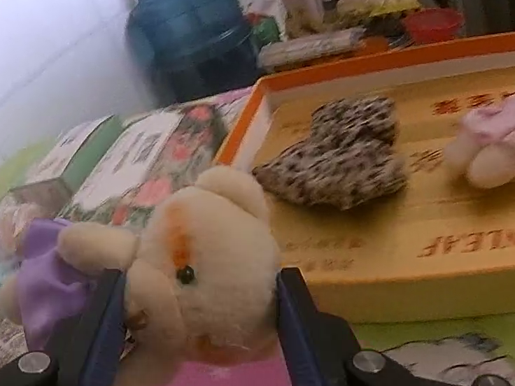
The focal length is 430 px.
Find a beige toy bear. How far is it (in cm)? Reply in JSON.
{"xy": [201, 265], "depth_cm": 10.6}
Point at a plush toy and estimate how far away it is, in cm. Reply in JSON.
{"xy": [513, 138], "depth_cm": 17.4}
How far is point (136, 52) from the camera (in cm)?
104.6
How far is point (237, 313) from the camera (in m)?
0.102
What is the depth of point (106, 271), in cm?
11.0
